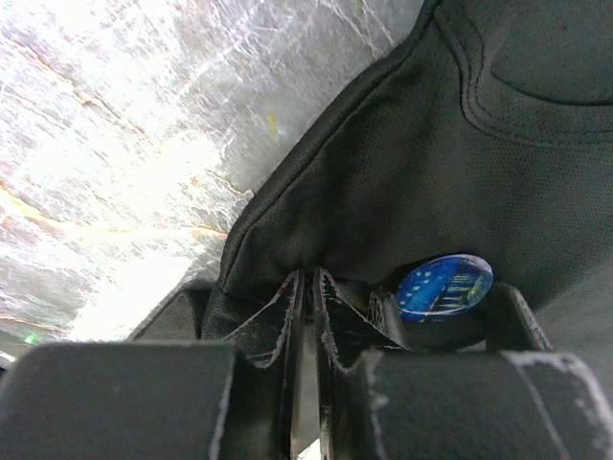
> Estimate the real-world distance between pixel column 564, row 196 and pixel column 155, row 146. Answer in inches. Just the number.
5.6
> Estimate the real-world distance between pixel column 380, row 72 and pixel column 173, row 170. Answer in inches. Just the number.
2.6
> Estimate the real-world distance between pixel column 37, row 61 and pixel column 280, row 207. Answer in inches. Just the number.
2.9
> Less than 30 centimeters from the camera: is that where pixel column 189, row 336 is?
yes
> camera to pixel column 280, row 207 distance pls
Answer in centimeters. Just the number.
12.1
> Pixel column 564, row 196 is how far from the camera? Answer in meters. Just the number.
0.138
